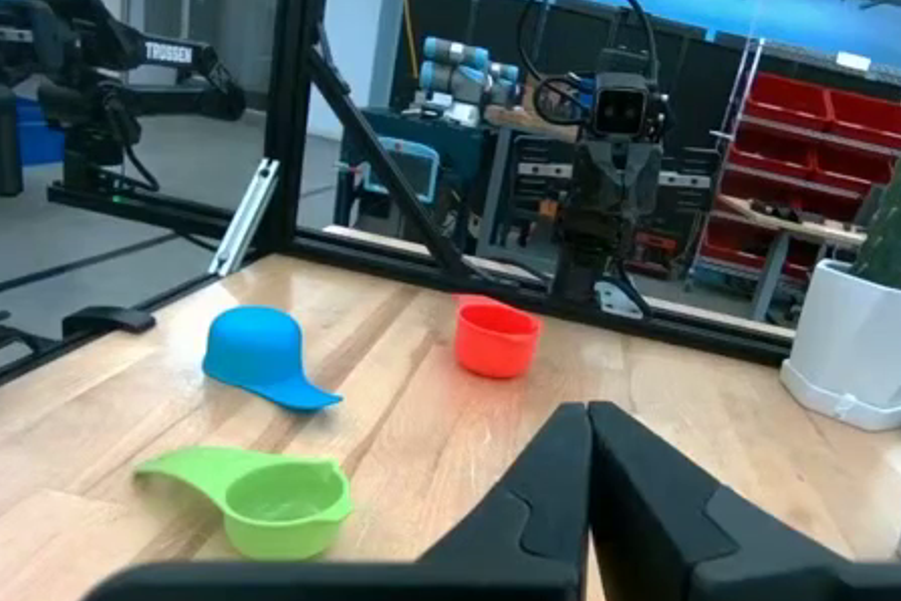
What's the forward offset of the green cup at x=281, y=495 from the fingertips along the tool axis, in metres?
0.190 metres.
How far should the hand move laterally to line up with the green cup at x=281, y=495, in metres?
Left 0.136 metres.
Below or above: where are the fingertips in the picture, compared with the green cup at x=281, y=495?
Above.
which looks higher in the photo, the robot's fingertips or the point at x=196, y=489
The robot's fingertips.
